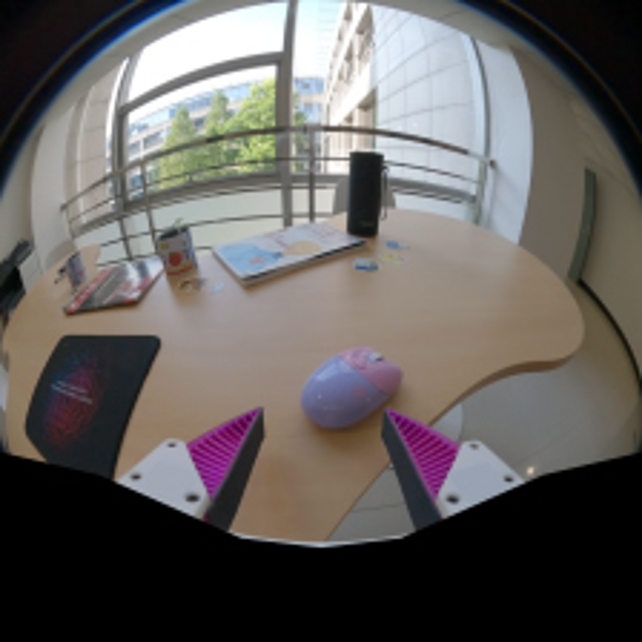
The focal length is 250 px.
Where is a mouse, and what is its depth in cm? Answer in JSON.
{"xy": [353, 382], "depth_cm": 20.2}
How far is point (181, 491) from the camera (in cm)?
6.2
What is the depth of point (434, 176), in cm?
154.4
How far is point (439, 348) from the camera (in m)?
0.284
